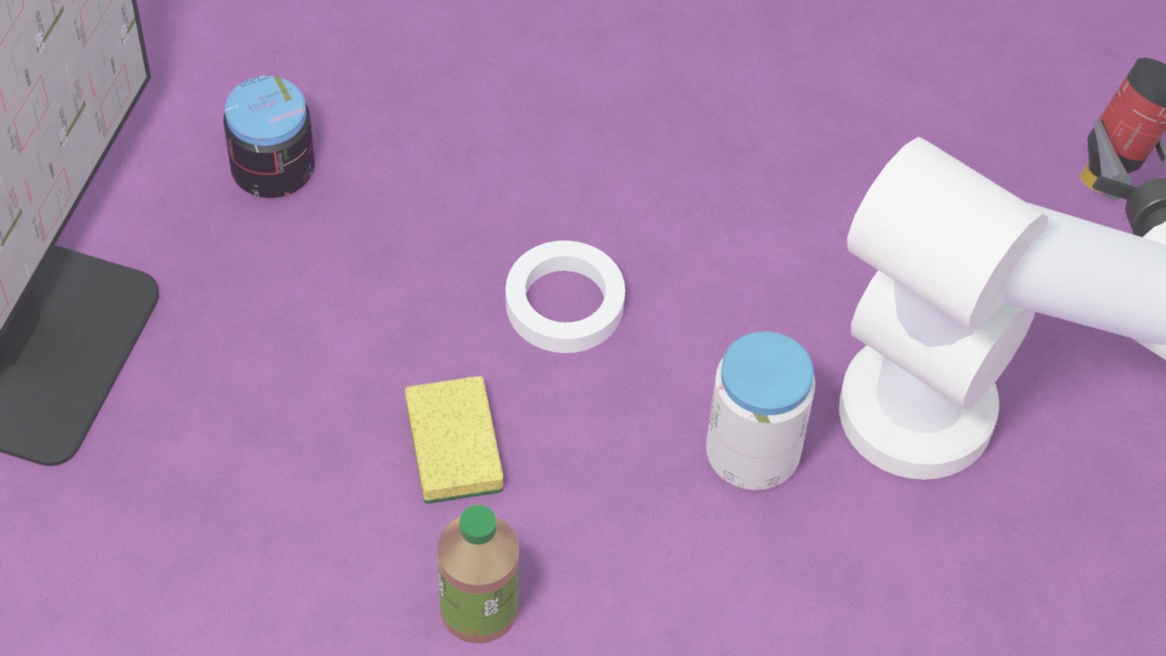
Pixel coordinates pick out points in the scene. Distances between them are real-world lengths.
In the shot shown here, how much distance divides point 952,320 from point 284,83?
69.7 cm

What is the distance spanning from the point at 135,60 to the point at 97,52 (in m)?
0.093

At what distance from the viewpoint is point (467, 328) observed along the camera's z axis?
7.171ft

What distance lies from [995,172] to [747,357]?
43.8cm

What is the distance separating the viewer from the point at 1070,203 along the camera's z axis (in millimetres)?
2289

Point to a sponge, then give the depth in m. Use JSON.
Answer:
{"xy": [454, 439], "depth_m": 2.087}

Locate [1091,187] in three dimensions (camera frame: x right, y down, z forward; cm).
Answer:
(48.4, -13.4, 222.7)

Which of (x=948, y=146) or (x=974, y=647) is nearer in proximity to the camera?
(x=974, y=647)

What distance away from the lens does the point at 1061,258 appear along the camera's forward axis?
1.864 m

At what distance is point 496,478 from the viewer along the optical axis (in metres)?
2.067

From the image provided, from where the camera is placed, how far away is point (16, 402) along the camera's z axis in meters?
2.114

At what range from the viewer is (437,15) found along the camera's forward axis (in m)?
2.398

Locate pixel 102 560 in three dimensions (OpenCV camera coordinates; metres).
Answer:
(-0.420, 0.203, 2.039)

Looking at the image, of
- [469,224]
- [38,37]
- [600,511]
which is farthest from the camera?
[469,224]

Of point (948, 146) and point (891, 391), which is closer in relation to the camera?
point (891, 391)

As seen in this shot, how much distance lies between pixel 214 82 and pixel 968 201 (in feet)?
2.839

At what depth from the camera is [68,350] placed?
2.146 metres

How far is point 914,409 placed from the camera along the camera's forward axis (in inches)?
81.45
